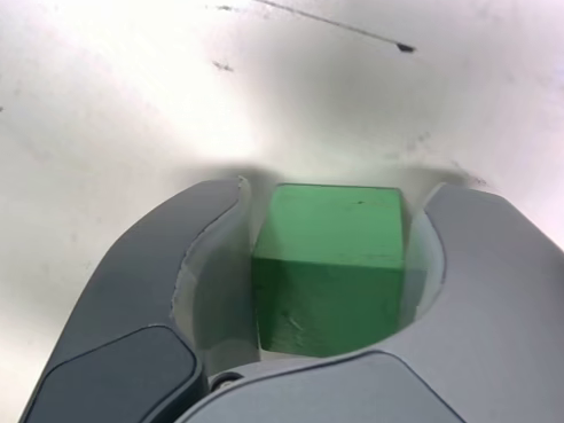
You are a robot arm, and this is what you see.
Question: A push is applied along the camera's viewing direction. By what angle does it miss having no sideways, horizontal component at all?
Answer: 34°

